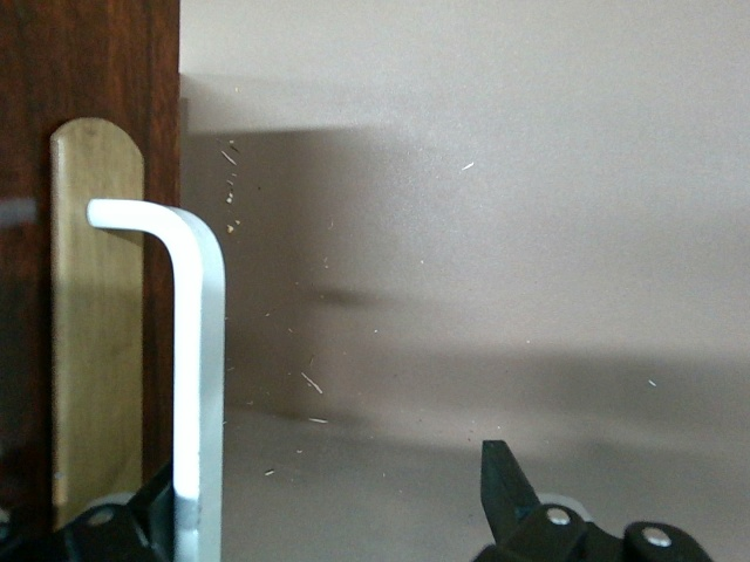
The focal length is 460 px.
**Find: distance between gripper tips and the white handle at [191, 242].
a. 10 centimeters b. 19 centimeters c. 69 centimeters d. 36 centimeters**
a. 10 centimeters

